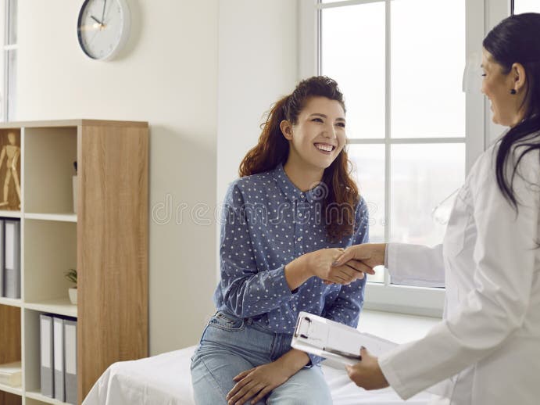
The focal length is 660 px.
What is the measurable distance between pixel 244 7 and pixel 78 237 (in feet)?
3.46

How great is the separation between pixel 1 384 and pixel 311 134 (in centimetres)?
178

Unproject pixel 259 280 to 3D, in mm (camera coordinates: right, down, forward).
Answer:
(-29, 207, 1754)

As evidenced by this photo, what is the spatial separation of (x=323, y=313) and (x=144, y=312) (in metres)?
0.95

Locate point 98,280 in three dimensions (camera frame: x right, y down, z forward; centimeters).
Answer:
(-64, 29, 246)

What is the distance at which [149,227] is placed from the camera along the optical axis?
2633 mm

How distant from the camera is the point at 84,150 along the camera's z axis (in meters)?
2.40

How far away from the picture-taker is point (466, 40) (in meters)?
2.29

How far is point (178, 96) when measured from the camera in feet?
8.28

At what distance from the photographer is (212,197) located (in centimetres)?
242

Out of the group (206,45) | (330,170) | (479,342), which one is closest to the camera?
(479,342)

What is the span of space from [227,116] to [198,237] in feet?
1.52

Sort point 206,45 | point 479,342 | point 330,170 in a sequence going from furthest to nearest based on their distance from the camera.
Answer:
point 206,45
point 330,170
point 479,342

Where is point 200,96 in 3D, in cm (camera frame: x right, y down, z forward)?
(-26, -39, 245)

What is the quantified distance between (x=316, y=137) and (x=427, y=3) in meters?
0.85

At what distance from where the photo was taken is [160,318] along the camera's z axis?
2619 mm

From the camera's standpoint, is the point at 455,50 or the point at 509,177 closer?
the point at 509,177

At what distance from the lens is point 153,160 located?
103 inches

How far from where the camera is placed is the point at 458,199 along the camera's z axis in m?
1.24

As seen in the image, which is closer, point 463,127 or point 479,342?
point 479,342

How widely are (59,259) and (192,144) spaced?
2.64ft

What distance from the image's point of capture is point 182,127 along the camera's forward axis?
2508mm
